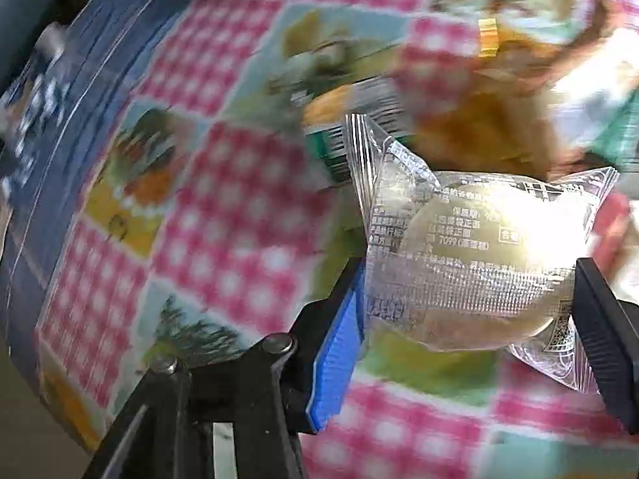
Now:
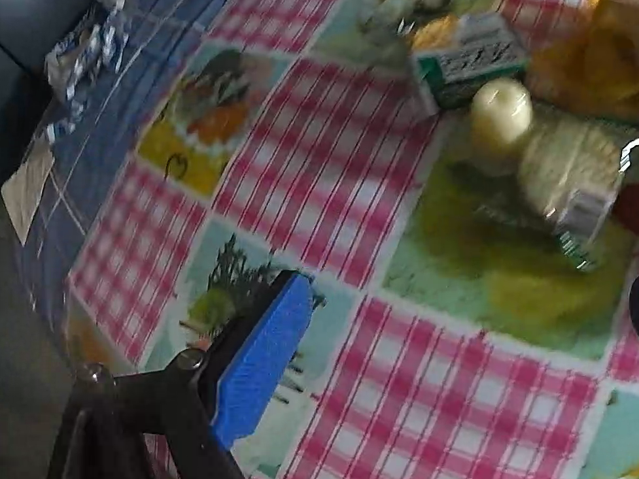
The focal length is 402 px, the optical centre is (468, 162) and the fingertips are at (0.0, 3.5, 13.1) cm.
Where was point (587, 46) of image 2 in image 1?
[465, 118]
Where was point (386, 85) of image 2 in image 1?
[290, 153]
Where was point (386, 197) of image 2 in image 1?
[292, 262]
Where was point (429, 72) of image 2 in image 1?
[319, 146]
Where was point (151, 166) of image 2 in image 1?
[96, 226]
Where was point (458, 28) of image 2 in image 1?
[349, 97]
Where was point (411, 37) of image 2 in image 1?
[304, 109]
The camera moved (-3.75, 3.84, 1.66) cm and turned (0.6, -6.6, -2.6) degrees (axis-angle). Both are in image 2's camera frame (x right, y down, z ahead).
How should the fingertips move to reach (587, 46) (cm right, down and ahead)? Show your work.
Match in image 1: (465, 118)
Lens distortion: too large to triangulate
Estimated depth ~ 19.7 cm
Right of the camera ~ 6.2 cm
Down from the camera ~ -6.0 cm
From the fingertips = (right, down, depth) - fingertips = (6.2, -6.0, 19.7) - (0.0, 3.5, 13.1) = (6.2, -9.5, 6.6) cm
Between the fingers? no
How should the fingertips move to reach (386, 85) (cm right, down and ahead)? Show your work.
Match in image 1: (290, 153)
Lens distortion: small
With the camera's turn undone = (290, 153) rotated by (-0.6, 6.6, 2.6) degrees = (343, 151)
Parallax in y = 151 - 85 = 66 px
Pixels from centre = 151 - 162 = -11 px
Depth = (focal length * move down - pixels from centre * move ahead) / parallax = (402 * 3.84 - (-11) * 1.66) / 66 = (1543.68 - (-18.26)) / 66 = 1561.94 / 66 = 23.7 cm
Right of the camera ~ -4.9 cm
Down from the camera ~ -4.7 cm
From the fingertips = (right, down, depth) - fingertips = (-4.9, -4.7, 23.7) - (0.0, 3.5, 13.1) = (-4.9, -8.2, 10.6) cm
Between the fingers? no
